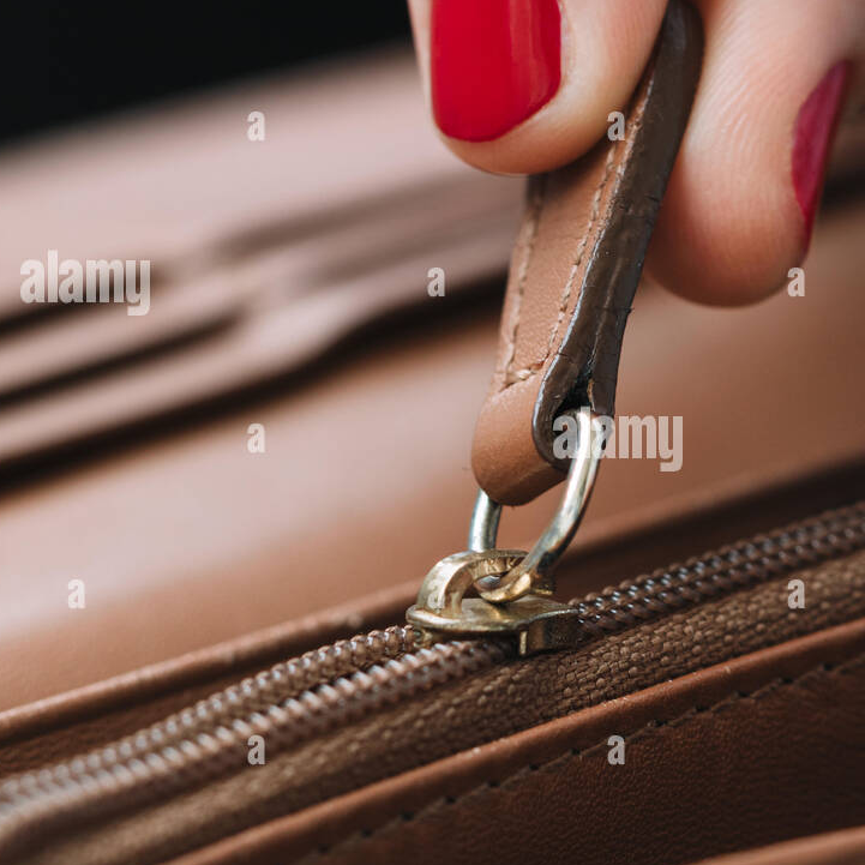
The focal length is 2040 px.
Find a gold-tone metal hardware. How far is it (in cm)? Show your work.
Position in the image: (510, 574)
Endpoints: (436, 642), (601, 448)
Span in pixels = √((601 - 436)² + (642 - 448)²) = 255 px
Physical span ≈ 1.5 cm
Depth = focal length · physical span / span in pixels = 2040 · 1.5 / 255 = 12.0 cm
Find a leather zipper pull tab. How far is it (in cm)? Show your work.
Position in the image: (584, 274)
Endpoints: (494, 498), (686, 1)
Span in pixels = √((686 - 494)² + (498 - 1)²) = 533 px
Physical span ≈ 3.5 cm
Depth = focal length · physical span / span in pixels = 2040 · 3.5 / 533 = 13.4 cm
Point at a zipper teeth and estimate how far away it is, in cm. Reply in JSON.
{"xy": [317, 706], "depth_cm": 11.6}
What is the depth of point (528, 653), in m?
0.122
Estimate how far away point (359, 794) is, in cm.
11.4
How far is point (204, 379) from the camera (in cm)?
17.1
